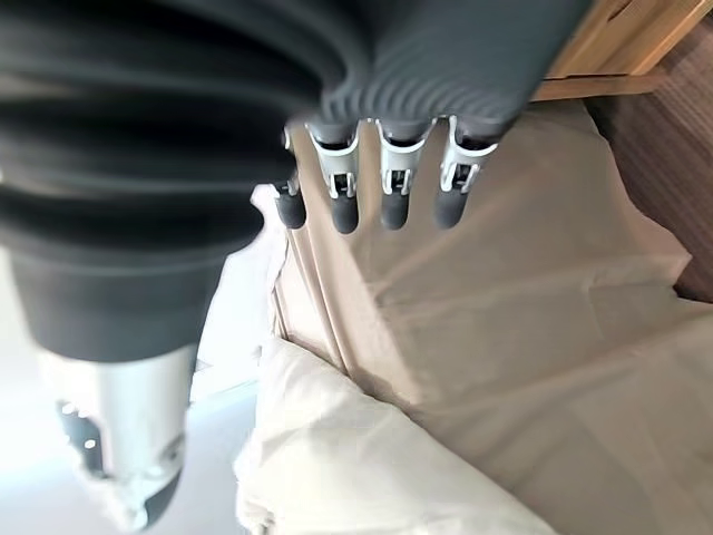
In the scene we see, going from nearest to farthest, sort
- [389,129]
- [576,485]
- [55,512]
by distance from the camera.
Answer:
1. [389,129]
2. [576,485]
3. [55,512]

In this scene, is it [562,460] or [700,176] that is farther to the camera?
[700,176]

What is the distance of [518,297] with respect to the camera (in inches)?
16.94

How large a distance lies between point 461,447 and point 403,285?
0.608 feet

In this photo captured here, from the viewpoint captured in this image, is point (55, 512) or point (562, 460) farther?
point (55, 512)

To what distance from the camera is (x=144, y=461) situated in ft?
0.228

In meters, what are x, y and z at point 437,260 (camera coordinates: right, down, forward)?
(0.122, -0.030, 0.438)

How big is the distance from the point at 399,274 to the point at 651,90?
50.2 cm

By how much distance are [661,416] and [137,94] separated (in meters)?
0.557

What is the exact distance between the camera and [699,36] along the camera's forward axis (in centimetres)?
48.4

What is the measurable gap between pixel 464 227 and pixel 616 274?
0.684 ft

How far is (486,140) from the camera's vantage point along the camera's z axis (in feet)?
0.359

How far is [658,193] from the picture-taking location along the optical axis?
1.805ft

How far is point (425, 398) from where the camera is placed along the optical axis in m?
0.386

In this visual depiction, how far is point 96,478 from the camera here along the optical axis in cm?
6.9

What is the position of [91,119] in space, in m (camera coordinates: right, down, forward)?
(-0.033, -0.022, 0.047)

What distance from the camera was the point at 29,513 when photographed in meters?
1.170

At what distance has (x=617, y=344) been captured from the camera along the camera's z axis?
0.425 m

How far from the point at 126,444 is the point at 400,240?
405 millimetres

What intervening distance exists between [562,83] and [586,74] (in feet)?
0.144

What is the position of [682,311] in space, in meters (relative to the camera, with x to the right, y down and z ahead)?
(0.438, 0.034, 0.447)

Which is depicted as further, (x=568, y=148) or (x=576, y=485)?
(x=568, y=148)

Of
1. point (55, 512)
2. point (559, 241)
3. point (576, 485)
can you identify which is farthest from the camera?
point (55, 512)
